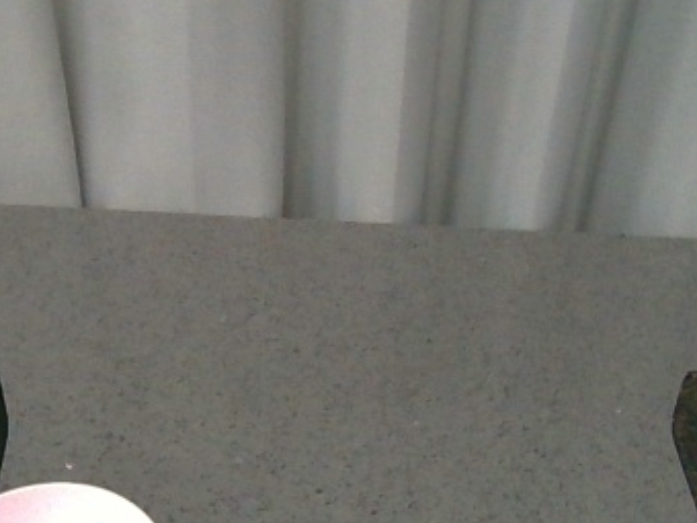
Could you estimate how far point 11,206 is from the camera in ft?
2.218

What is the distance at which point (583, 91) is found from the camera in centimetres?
64.3

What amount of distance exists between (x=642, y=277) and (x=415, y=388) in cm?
22.5

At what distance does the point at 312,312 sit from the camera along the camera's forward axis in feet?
1.908

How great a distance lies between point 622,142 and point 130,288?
16.73 inches

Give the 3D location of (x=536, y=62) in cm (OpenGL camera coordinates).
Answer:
(14.1, 15.2, -63.1)

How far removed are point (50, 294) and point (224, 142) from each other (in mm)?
183

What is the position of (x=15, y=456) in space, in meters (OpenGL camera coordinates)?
(-0.192, -0.113, -0.459)

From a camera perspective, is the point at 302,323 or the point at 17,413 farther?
the point at 302,323

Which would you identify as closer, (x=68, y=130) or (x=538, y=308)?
(x=538, y=308)

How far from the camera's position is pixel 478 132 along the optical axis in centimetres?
69.2

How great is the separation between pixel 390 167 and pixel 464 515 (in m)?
0.305

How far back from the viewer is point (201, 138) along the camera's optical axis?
2.128 ft

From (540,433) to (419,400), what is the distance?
0.236 ft

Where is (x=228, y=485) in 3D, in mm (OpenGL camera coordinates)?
(-67, -123, -453)

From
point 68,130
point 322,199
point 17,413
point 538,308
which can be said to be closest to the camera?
point 17,413

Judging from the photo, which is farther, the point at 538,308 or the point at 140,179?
the point at 140,179

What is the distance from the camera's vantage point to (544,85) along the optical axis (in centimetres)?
63.6

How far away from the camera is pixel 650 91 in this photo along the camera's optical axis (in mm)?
673

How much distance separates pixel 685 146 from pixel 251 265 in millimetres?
358

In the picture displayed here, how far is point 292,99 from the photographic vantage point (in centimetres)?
66.2

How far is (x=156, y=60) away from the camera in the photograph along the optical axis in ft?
2.010

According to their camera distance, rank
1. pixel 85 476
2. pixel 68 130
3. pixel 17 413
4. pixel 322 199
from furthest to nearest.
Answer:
pixel 322 199 → pixel 68 130 → pixel 17 413 → pixel 85 476
